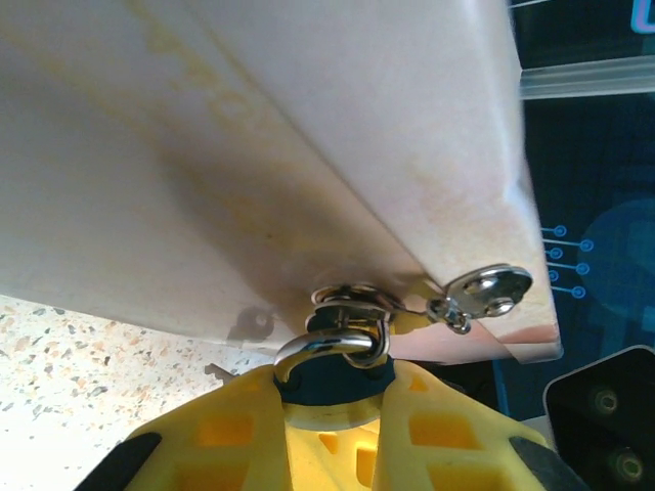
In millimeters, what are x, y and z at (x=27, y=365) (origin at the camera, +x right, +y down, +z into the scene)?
(-102, 41, 134)

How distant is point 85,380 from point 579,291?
66.5 centimetres

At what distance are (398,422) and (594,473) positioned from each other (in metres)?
0.092

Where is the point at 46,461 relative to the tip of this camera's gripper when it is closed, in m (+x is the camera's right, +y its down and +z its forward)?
(-0.103, 0.044, 0.050)

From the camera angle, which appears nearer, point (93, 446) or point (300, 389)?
point (300, 389)

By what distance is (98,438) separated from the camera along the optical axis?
0.516 ft

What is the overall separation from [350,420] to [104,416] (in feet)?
0.442

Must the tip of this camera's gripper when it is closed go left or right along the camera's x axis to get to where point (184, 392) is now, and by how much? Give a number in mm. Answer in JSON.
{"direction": "left", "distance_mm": 69}

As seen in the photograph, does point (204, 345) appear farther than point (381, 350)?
Yes

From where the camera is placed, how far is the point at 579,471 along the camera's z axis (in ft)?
0.395

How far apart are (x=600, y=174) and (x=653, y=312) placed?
0.221 meters

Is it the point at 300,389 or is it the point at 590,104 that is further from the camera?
the point at 590,104

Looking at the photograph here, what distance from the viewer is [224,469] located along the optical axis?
0.057 meters

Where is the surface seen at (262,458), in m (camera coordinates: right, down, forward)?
(-0.009, 0.031, 0.057)

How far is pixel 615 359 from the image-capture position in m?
0.121

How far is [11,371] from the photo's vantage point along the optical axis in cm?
13.0

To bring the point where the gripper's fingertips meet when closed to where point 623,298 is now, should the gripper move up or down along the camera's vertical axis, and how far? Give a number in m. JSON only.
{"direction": "down", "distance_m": 0.044}

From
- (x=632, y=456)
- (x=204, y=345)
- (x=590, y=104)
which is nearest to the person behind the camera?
(x=632, y=456)

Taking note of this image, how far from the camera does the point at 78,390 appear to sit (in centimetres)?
14.8

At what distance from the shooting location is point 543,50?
63.8 centimetres

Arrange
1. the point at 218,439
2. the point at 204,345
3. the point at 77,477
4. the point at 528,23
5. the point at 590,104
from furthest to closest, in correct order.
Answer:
the point at 590,104
the point at 528,23
the point at 204,345
the point at 77,477
the point at 218,439

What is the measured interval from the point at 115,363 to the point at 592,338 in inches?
25.58

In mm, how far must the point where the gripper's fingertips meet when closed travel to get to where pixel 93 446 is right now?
122

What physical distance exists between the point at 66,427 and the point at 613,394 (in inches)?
7.36

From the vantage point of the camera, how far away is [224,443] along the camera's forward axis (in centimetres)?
6.1

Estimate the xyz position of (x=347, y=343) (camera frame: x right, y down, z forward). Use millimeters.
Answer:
(4, 18, 73)

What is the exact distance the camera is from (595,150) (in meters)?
0.638
